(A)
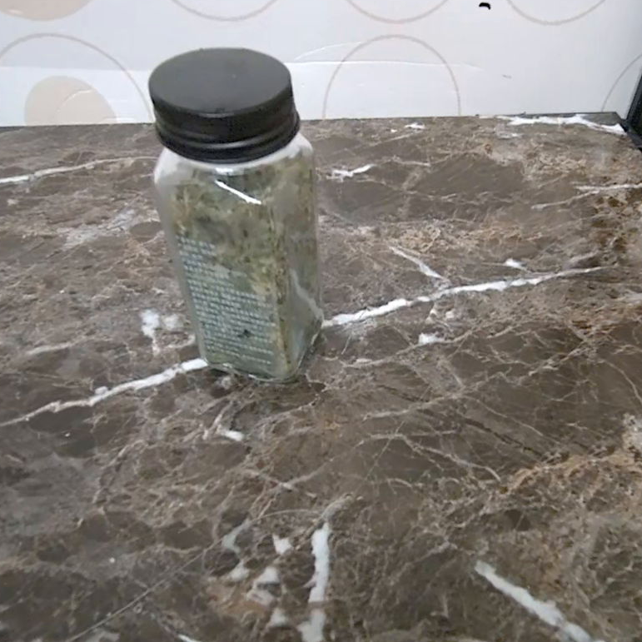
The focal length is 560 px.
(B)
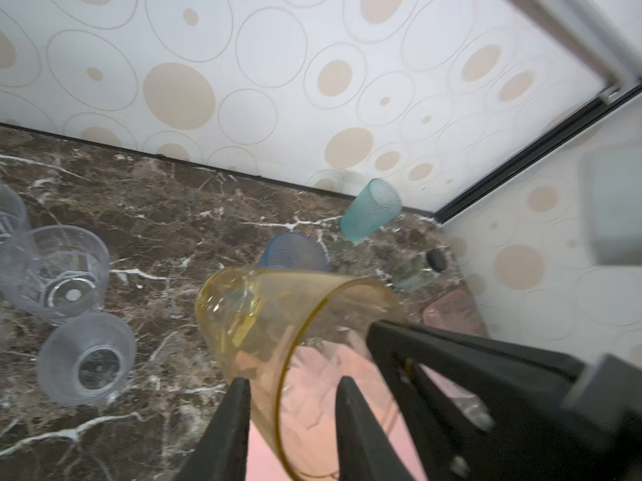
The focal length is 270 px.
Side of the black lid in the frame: right.
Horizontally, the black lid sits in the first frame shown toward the left.
